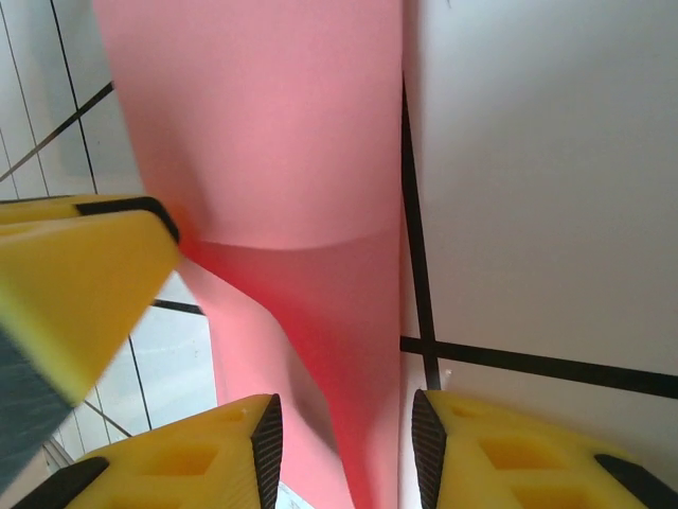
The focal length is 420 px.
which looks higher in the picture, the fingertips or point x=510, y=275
point x=510, y=275
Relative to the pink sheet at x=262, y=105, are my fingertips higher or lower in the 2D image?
lower
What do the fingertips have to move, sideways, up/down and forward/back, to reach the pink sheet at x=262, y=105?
2.3 cm to the left / 5.9 cm up / 5.4 cm forward
